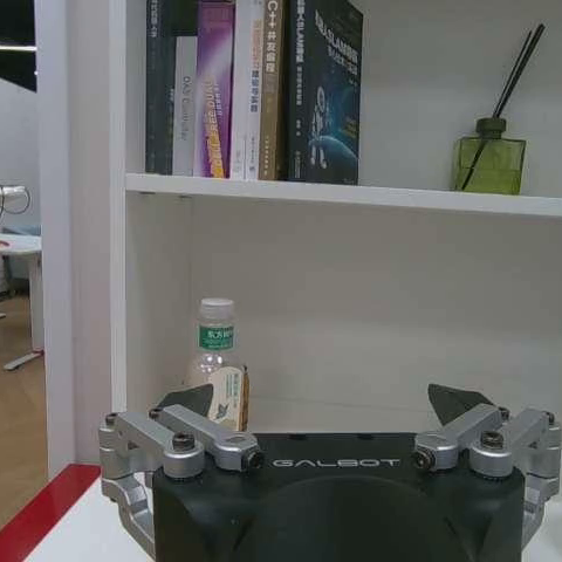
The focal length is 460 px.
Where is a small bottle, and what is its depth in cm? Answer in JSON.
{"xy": [495, 172], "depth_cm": 63.0}
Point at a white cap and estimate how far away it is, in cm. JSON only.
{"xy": [224, 313], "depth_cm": 52.4}
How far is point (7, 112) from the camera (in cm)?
448.2
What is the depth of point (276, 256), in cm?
71.5
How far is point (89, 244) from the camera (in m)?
0.744
